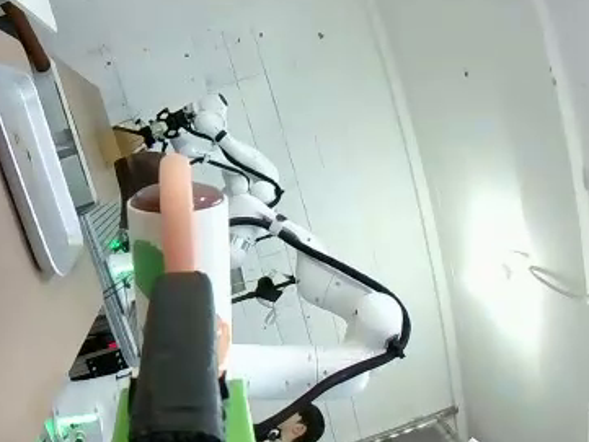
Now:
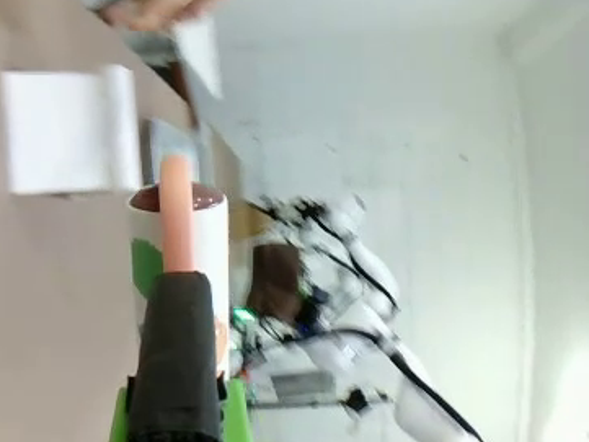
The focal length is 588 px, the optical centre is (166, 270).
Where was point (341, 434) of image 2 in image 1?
[262, 325]
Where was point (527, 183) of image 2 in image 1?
[388, 44]
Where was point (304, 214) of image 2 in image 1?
[174, 126]
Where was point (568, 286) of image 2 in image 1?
[450, 133]
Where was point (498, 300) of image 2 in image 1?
[385, 162]
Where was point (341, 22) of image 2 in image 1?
out of view
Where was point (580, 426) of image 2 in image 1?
[495, 263]
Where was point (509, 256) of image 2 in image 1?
[386, 118]
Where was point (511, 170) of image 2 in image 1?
[369, 35]
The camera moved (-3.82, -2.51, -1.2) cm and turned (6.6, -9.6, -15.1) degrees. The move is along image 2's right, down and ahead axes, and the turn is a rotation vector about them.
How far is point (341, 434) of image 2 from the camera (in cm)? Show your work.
Same point in image 1: (262, 325)
Lens distortion: too large to triangulate
Depth by eye ≈ 389.6 cm
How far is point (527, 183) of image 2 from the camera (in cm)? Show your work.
Same point in image 1: (388, 44)
Lens distortion: too large to triangulate
Depth by eye ≈ 359.6 cm
